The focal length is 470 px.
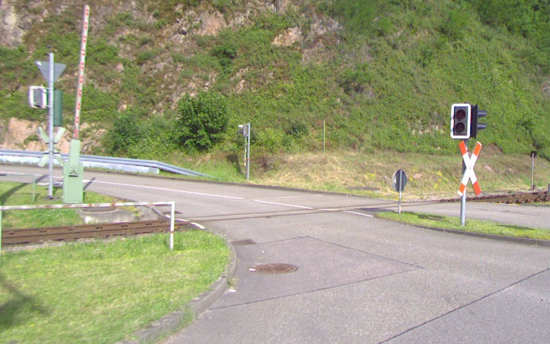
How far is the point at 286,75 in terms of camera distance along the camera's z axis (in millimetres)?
32434

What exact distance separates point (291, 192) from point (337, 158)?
5.30 m

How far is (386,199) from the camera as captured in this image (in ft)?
59.8

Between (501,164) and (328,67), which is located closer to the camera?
(501,164)

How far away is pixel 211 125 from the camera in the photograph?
25.9 m

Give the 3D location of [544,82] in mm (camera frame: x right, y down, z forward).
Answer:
(27654, -8893, 44879)

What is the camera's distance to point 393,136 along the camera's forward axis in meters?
28.8

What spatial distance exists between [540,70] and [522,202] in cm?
3610

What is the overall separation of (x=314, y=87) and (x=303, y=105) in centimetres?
167

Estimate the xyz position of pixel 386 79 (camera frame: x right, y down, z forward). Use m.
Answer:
(8.09, -6.43, 33.03)

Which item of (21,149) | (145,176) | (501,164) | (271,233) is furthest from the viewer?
(501,164)

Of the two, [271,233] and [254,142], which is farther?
[254,142]

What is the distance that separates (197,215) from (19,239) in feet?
15.1

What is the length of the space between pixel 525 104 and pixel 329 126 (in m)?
23.3

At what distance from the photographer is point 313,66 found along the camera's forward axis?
33076 millimetres

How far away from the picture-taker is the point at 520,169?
2994 cm

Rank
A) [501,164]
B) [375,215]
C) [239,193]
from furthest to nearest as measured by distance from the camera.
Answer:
[501,164], [239,193], [375,215]

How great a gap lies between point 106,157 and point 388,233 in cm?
2067

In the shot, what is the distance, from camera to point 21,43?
34.5 m

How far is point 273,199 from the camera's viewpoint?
17.2 m

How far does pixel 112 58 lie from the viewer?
3446 cm

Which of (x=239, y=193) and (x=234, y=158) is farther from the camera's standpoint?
(x=234, y=158)

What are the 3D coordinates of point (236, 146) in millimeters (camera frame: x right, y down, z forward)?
(-2077, -1360, 26652)
